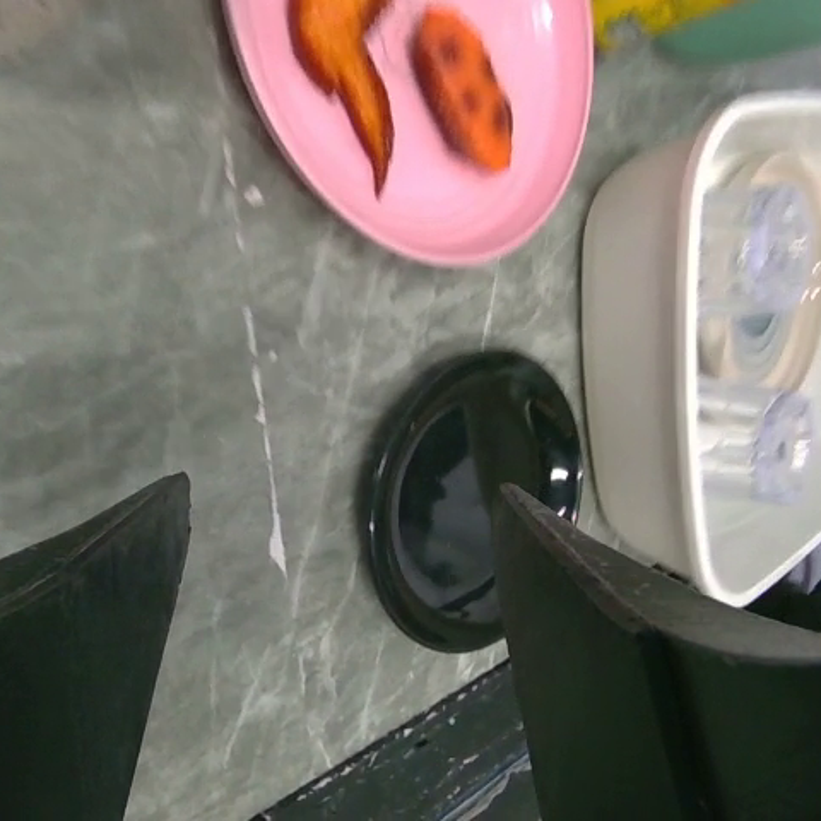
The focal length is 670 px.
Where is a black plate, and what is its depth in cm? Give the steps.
Position in the image: (483, 423)
Opposite edges: (390, 612), (541, 368)
Apparent size = √((541 − 390)² + (612 − 368)²) = 287 px
Real size ≈ 14.3 cm
Distance from the camera = focal length × real size ÷ apparent size = 670 × 14.3 ÷ 287 = 33.4 cm
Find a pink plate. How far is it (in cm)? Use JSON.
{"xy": [442, 212], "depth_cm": 30.5}
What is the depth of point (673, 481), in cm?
33.7
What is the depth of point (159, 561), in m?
0.130
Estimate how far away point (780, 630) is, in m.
0.072
